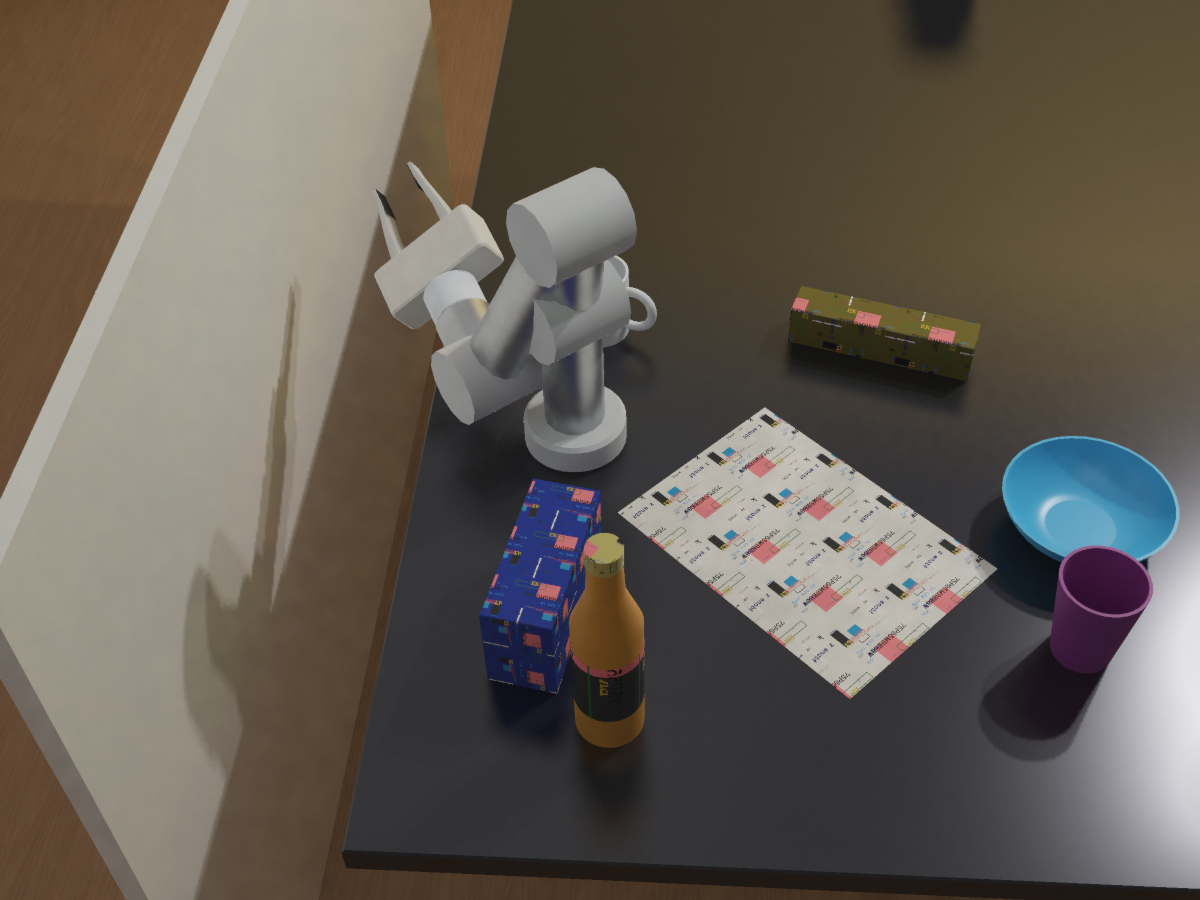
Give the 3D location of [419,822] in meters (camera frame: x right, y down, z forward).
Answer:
(-0.148, 0.306, 1.192)

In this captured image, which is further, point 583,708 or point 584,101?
point 584,101

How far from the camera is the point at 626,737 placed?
1.231 meters

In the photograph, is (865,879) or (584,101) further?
(584,101)

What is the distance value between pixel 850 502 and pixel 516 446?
0.341 metres

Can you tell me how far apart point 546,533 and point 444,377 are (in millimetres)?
231

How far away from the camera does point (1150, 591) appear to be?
3.987 feet

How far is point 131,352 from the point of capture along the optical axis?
1.167 metres

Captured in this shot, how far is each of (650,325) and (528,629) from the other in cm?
46.0

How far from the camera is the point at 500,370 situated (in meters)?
1.390

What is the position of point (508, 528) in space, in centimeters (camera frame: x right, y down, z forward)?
(-8.9, 7.6, 140.7)

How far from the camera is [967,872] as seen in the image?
1.150m

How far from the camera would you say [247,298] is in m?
1.468

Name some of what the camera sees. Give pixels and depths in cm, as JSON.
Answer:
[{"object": "box", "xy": [539, 586], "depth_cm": 123.7}, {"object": "cup", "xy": [1100, 591], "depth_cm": 127.8}]

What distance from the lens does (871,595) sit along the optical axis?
4.399ft

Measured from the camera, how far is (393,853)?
1174 mm

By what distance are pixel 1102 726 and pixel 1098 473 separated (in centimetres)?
28.2

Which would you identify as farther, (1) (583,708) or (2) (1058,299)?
(2) (1058,299)
